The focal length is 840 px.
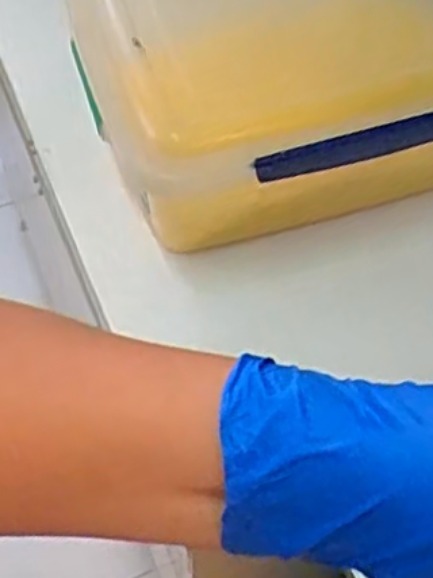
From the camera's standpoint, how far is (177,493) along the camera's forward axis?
0.252m

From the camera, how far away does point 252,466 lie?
0.770 feet

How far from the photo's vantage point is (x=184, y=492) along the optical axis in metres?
0.251

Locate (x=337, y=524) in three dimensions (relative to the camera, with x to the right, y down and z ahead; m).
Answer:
(0.033, 0.065, 0.230)

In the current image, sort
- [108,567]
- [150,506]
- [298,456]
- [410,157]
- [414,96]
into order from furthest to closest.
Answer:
[108,567] → [410,157] → [414,96] → [150,506] → [298,456]

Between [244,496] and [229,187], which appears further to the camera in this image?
[229,187]

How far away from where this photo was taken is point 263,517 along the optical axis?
0.240 meters

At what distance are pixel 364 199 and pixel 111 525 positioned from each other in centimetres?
46.7

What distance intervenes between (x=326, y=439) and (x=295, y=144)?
0.380 meters

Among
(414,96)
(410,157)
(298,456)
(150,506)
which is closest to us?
(298,456)

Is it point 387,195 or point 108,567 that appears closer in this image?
point 387,195

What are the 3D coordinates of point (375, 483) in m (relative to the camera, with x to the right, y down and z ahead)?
(0.042, 0.051, 0.219)

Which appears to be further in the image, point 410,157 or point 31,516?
point 410,157

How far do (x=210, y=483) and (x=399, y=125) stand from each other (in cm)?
40.2

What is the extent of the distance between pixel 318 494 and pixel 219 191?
39.6cm

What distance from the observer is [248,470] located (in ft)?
0.773

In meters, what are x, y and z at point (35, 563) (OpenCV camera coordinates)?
(-0.296, 0.450, 1.390)

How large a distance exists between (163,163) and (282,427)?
1.294ft

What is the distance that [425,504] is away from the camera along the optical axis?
21.4 cm

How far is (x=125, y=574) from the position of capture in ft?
4.615

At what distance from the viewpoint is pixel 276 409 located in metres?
0.233

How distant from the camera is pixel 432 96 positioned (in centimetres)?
59.1

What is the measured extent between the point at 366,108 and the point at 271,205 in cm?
10.4
